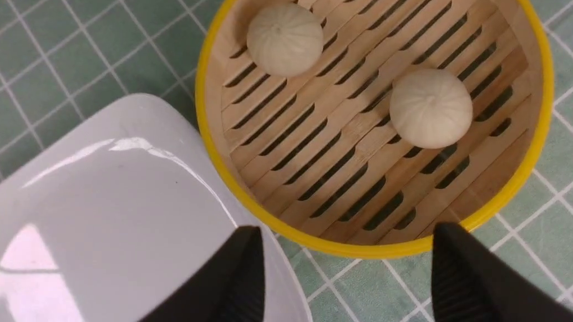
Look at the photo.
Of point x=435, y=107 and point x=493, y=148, point x=493, y=148 is lower.
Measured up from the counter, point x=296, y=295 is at 18 millimetres.
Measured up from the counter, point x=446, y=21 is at 29 millimetres.
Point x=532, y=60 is 55 millimetres above the counter.
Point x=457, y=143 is 29 millimetres above the counter.
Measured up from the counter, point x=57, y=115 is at 0 millimetres.
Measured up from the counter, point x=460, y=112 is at 55 millimetres.
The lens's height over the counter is 366 millimetres.
